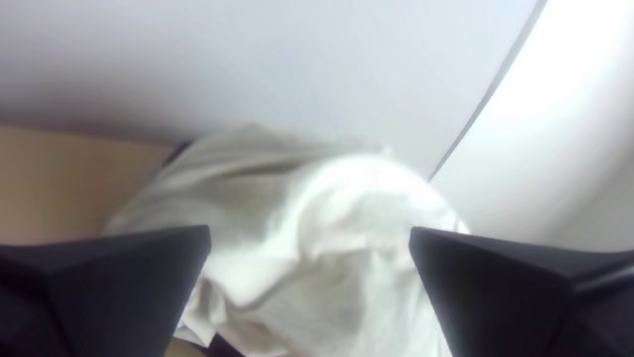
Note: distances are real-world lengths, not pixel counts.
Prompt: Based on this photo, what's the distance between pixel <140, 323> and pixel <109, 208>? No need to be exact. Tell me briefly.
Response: Roughly 0.31 meters.

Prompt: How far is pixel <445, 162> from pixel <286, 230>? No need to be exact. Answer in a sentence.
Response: That's roughly 0.62 meters.

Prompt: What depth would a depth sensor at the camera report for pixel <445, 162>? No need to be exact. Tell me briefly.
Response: Close to 0.68 meters.

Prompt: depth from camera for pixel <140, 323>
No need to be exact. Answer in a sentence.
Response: That's 0.06 meters.

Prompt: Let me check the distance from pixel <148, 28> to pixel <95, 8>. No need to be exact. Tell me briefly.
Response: Roughly 0.09 meters in a straight line.

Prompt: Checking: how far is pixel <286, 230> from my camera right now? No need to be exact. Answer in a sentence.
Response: The depth is 0.15 meters.

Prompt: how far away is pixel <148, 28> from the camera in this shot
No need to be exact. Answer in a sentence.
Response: I'd estimate 0.37 meters.

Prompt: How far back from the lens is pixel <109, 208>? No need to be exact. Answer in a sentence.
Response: It's about 0.31 meters away.

